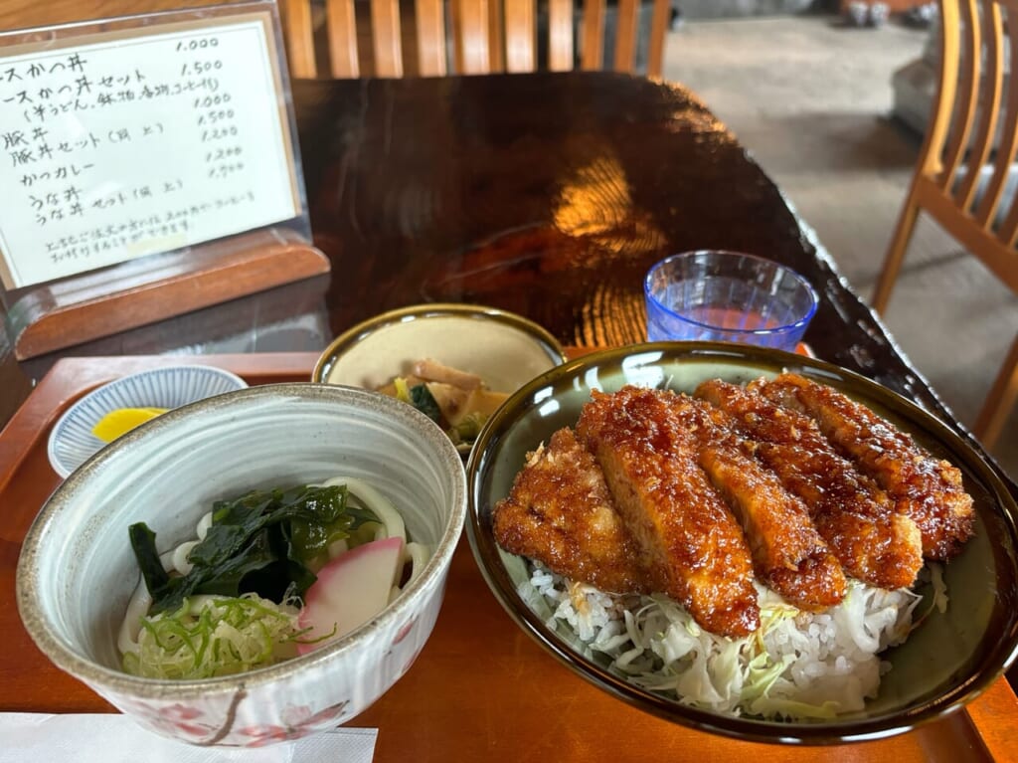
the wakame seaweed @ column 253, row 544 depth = 35.5 centimeters.
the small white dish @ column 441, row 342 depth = 48.8 centimeters.
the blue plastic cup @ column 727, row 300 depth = 52.6 centimeters.
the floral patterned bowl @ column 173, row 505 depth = 36.4 centimeters.
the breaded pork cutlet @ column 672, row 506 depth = 35.2 centimeters.
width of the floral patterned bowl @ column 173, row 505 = 14.5 centimeters.
